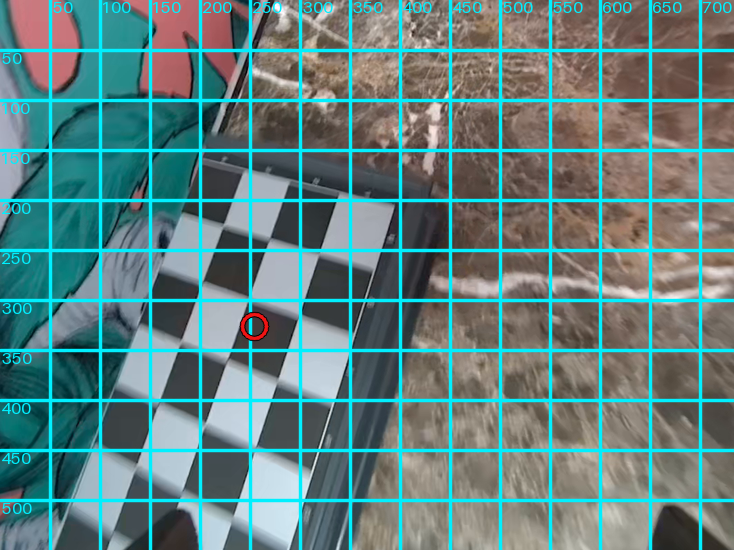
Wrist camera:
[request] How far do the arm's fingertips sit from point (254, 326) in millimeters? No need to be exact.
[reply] 135 millimetres.
